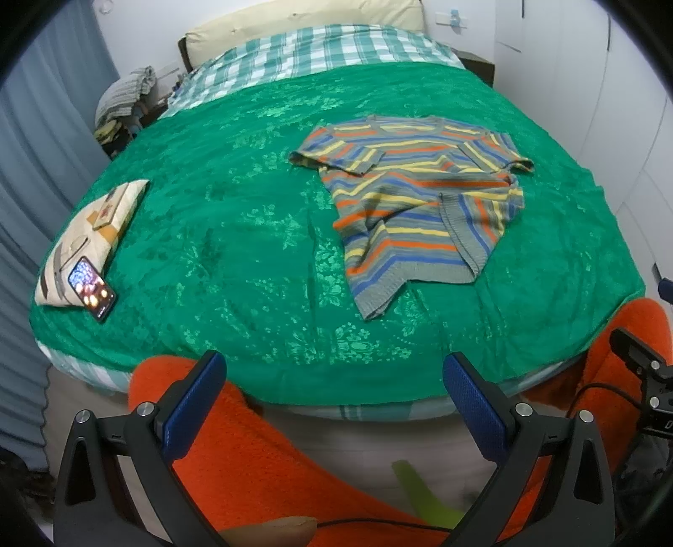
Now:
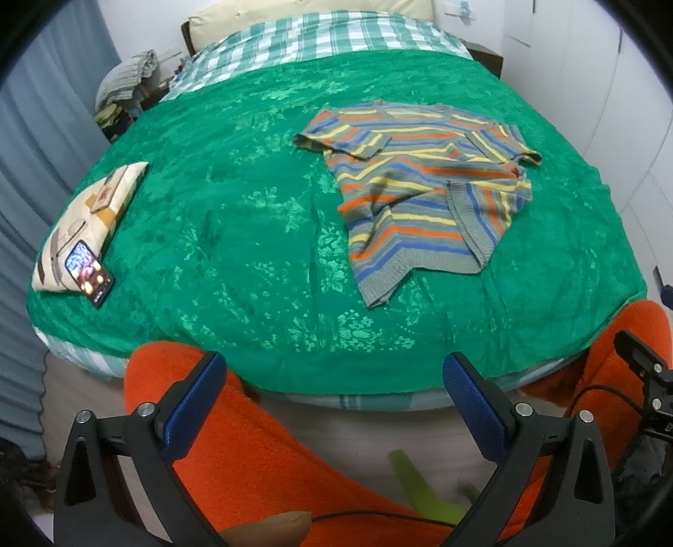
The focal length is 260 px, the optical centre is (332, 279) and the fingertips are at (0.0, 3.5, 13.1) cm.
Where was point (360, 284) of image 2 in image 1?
[357, 297]
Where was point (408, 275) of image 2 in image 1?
[402, 288]
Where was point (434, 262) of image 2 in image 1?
[428, 274]
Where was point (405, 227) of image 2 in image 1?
[400, 240]
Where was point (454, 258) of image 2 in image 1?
[448, 269]
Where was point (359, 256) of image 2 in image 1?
[355, 270]
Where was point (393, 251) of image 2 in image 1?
[387, 264]
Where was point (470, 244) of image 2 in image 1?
[463, 254]
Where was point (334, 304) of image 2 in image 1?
[332, 317]
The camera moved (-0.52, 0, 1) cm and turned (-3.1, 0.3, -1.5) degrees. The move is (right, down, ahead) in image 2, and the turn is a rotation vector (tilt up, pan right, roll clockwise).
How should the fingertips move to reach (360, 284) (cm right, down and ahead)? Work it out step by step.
Same point in image 1: (357, 297)
Lens distortion: small
With the camera's turn undone = (357, 297) rotated by (3.1, -0.3, 1.5) degrees = (355, 284)
Shift in x = 355 − 360 = -5 px, too small to triangulate
Estimated depth ≈ 29.7 cm
Right of the camera = (x − centre x) × depth / focal length = (360 − 332) × 29.7 / 260 = 3.2 cm
Down from the camera = (y − centre y) × depth / focal length = (284 − 279) × 29.7 / 260 = 0.6 cm
Offset = (right, down, depth) − fingertips = (3.2, 0.6, 29.7) − (0.0, 3.5, 13.1) = (3.2, -2.9, 16.6) cm
Is that point where the fingertips would close? no
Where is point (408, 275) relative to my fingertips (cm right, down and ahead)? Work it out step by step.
Same point in image 1: (402, 288)
Lens distortion: small
With the camera's turn undone = (402, 288) rotated by (3.1, -0.3, 1.5) degrees = (400, 276)
Shift in x = 400 − 408 = -8 px, too small to triangulate
Estimated depth ≈ 29.6 cm
Right of the camera ≈ 8.9 cm
Down from the camera ≈ -0.5 cm
Offset = (right, down, depth) − fingertips = (8.9, -0.5, 29.6) − (0.0, 3.5, 13.1) = (8.9, -4.0, 16.5) cm
Is that point where the fingertips would close? no
